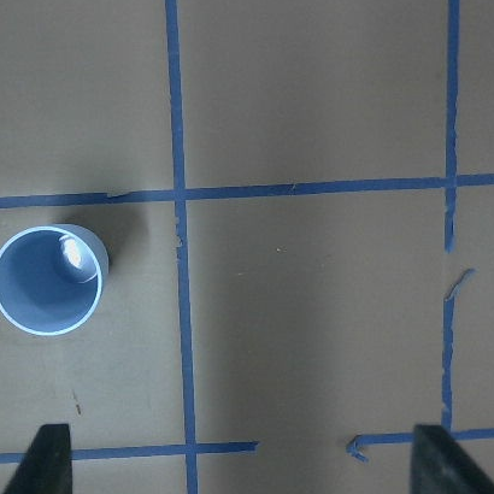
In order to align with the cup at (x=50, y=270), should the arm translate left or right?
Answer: Left
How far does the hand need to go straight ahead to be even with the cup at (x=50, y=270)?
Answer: 33.6 cm
